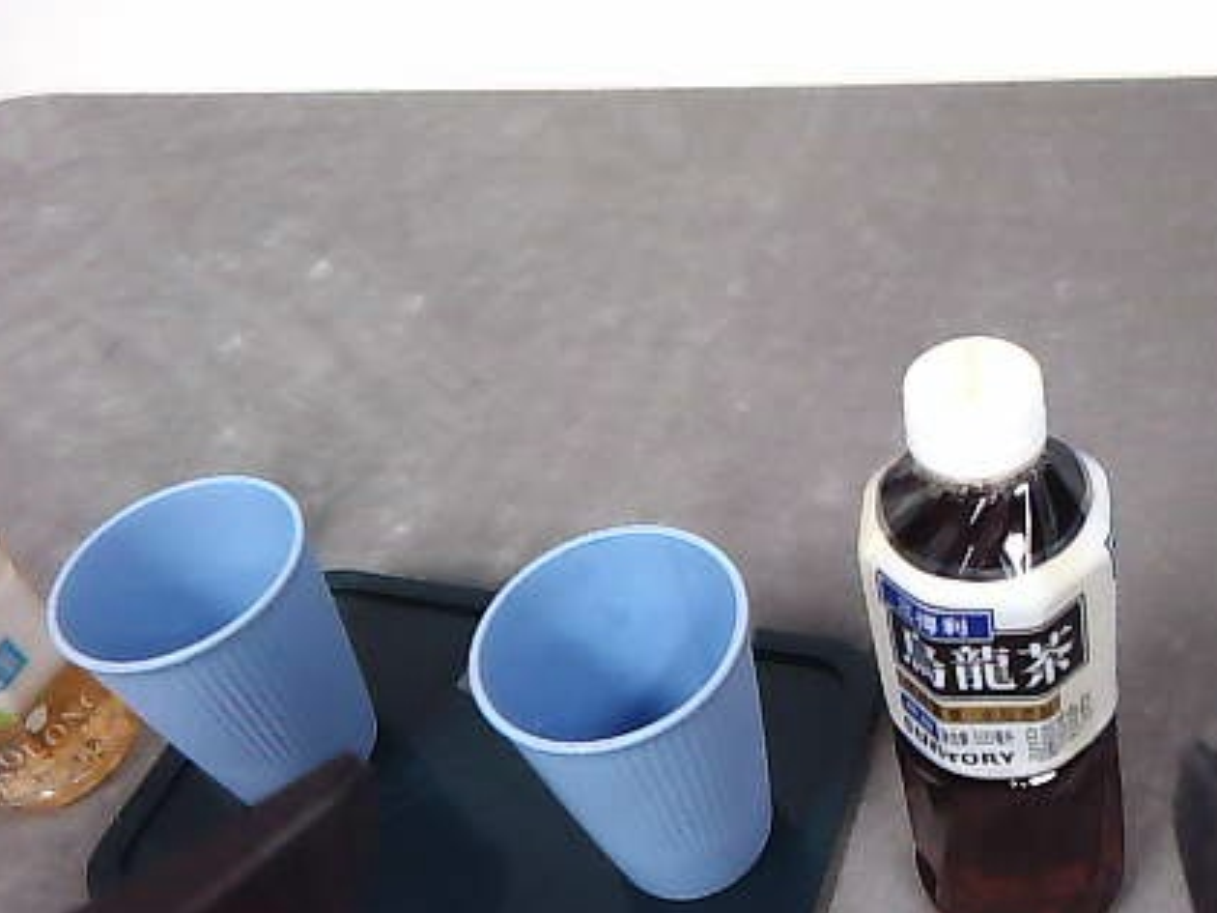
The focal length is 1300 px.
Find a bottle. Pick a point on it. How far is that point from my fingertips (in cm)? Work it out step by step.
Where the fingertips would meet: at (783, 790), depth ≈ 12.3 cm
Bottle: at (986, 526), depth ≈ 28.7 cm
Ahead = object depth - fingertip depth = 28.7 - 12.3 = 16.4 cm
Right of the fingertips ≈ 4.6 cm
Down from the fingertips ≈ -1.9 cm
Distance = √(ahead² + right² + down²) = √(16.4² + 4.6² + (-1.9)²) = 17.1 cm
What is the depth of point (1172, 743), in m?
0.442
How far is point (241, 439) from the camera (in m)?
0.639
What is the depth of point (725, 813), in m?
0.396
